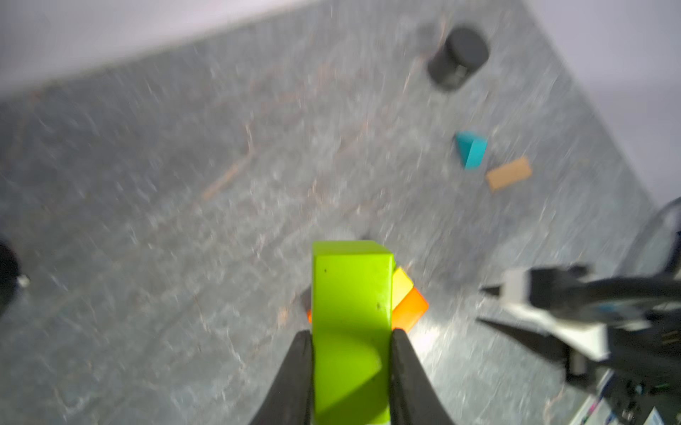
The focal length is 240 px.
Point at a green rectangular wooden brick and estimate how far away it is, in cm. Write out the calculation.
Position in the image: (353, 266)
Endpoints: (312, 332), (390, 333)
Apparent size = sqrt((390 - 312)^2 + (333 - 332)^2) = 78 px
Actual size ≈ 2.7 cm
Depth = focal length * actual size / apparent size = 240 * 2.7 / 78 = 8.3 cm
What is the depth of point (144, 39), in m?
0.31
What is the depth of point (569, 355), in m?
0.20
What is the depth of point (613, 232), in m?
0.43
